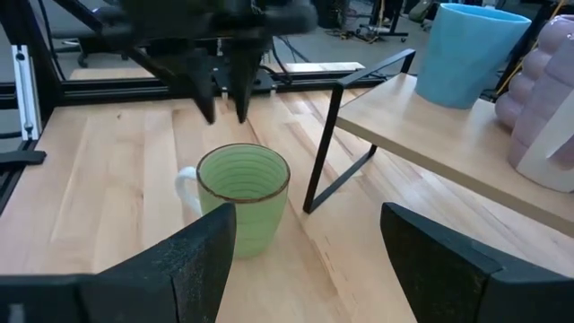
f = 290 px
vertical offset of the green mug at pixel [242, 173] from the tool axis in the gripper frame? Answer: 6.4 centimeters down
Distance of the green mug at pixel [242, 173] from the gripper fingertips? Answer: about 21.1 centimeters
